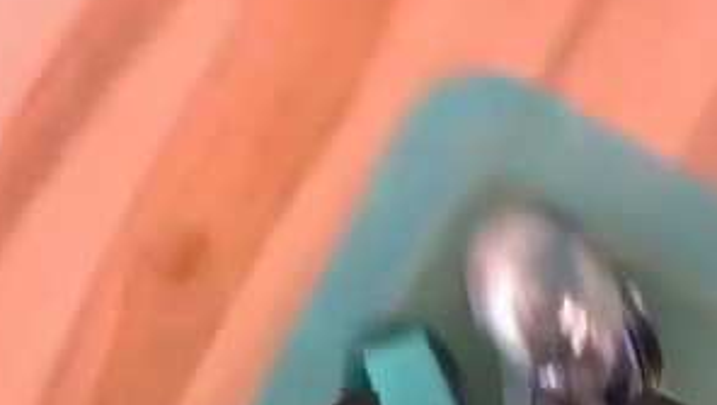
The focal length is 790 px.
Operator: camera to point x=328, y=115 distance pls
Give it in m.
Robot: about 0.237 metres
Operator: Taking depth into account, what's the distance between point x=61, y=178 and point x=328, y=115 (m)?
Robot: about 0.082 metres
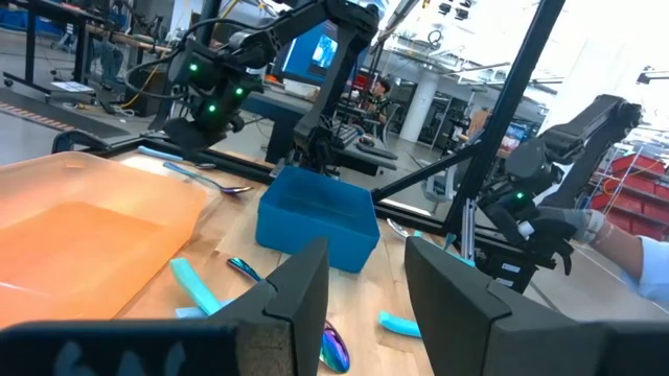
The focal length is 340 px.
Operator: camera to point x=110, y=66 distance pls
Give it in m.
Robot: about 3.698 metres
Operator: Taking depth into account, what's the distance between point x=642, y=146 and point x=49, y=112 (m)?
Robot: about 5.994 metres
